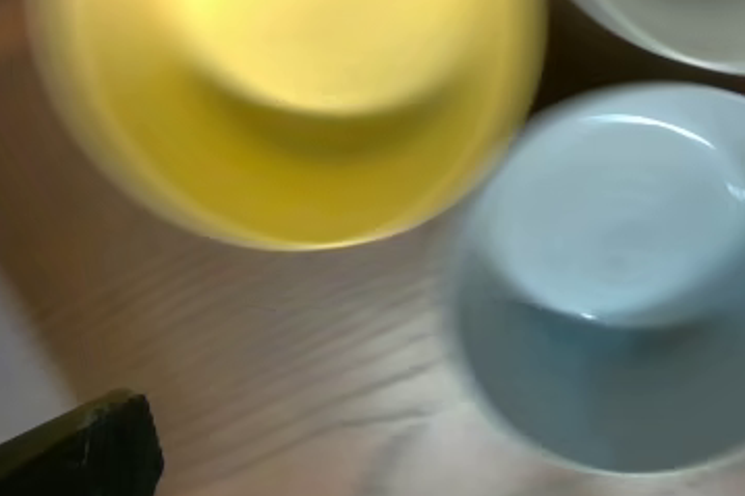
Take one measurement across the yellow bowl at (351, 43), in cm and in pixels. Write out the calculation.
Real size ≈ 16.5 cm
Edges: (34, 43), (542, 43)
Size in pixels = 542 − 34 = 508 px
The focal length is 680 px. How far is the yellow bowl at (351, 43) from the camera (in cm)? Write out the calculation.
Distance = focal length × real size / size in pixels = 680 × 16.5 / 508 = 22.1 cm
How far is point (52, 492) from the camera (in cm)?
7.6
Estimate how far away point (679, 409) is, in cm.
22.8
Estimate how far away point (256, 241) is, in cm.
19.1
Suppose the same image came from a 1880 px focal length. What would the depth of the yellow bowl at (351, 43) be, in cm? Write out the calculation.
Distance = focal length × real size / size in pixels = 1880 × 16.5 / 508 = 61.1 cm
